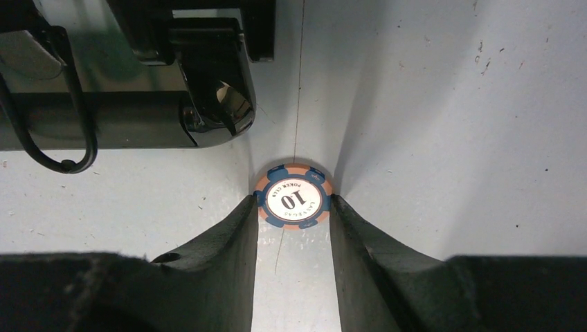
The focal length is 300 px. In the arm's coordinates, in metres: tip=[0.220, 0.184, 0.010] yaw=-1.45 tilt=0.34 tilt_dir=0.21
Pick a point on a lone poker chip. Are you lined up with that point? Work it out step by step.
Lone poker chip: at (293, 196)
Where the gripper would land: (294, 201)
Offset right in the image ≈ -0.001 m
Offset up in the image ≈ 0.004 m
Image right, in the arm's axes = (cos(yaw), sin(yaw)) = (cos(-1.45), sin(-1.45)) = (0.121, -0.993)
Image up, in the arm's axes = (-sin(yaw), cos(yaw)) = (0.993, 0.121)
Move = offset right × image right + offset up × image up = -0.001 × (0.121, -0.993) + 0.004 × (0.993, 0.121) = (0.004, 0.001) m
Goal = tip + move = (0.220, 0.184) + (0.004, 0.001) = (0.224, 0.185) m
Distance to move = √(0.004² + 0.001²) = 0.004 m
Lined up (within 0.02 m)? 0.004 < 0.02, so yes
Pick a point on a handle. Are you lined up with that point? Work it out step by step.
Handle: at (138, 128)
Where the gripper would land: (294, 201)
Offset right in the image ≈ -0.054 m
Offset up in the image ≈ 0.050 m
Image right, in the arm's axes = (cos(yaw), sin(yaw)) = (cos(-1.45), sin(-1.45)) = (0.121, -0.993)
Image up, in the arm's axes = (-sin(yaw), cos(yaw)) = (0.993, 0.121)
Move = offset right × image right + offset up × image up = -0.054 × (0.121, -0.993) + 0.050 × (0.993, 0.121) = (0.043, 0.060) m
Goal = tip + move = (0.220, 0.184) + (0.043, 0.060) = (0.263, 0.244) m
Distance to move = √(0.043² + 0.060²) = 0.074 m
Lined up (within 0.02 m)? 0.074 ≥ 0.02, so no
